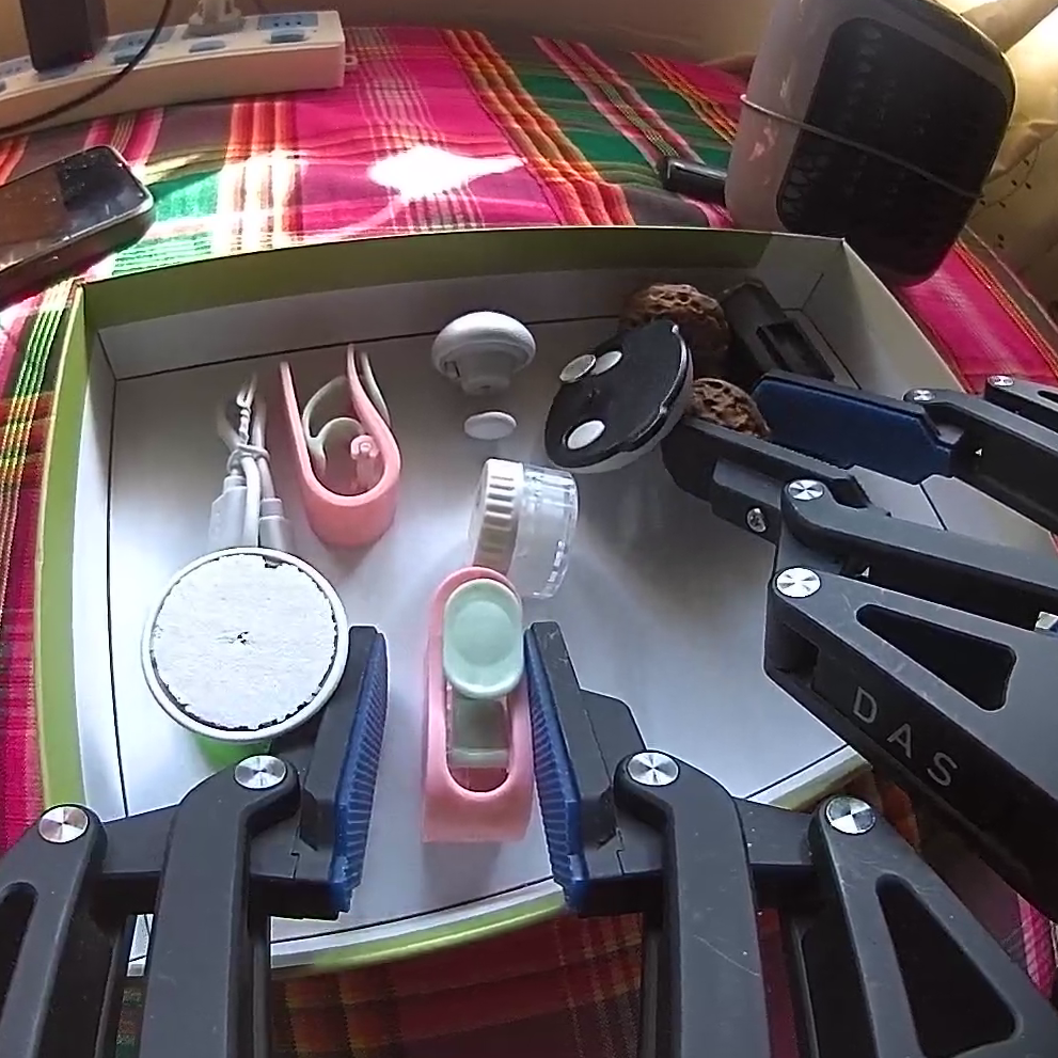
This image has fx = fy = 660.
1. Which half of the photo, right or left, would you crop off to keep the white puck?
Right.
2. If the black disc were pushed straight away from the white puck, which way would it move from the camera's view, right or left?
Right.
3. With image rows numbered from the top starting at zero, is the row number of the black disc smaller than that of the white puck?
Yes.
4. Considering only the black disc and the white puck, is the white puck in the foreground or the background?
The foreground.
